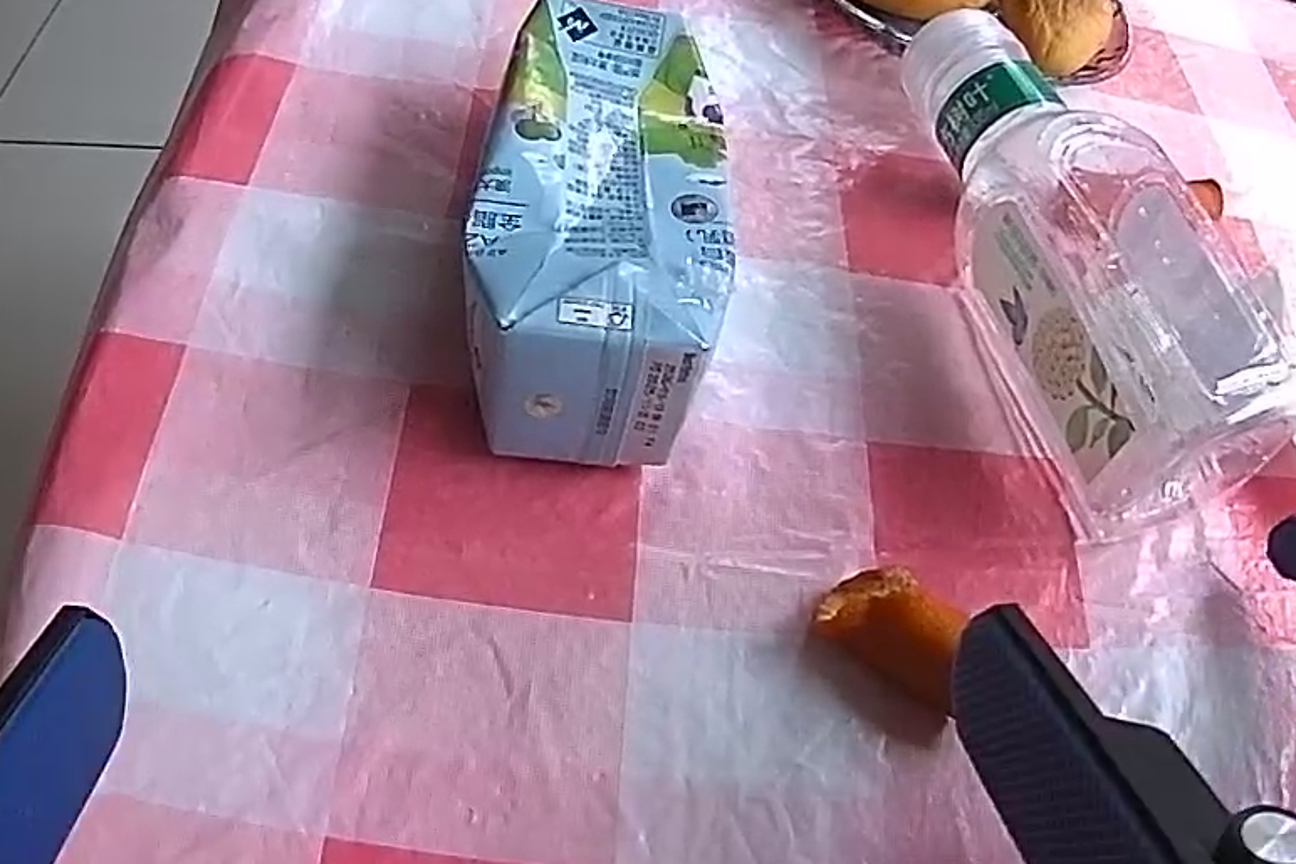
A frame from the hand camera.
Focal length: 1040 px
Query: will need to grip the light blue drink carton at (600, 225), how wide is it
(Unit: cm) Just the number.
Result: 6.0
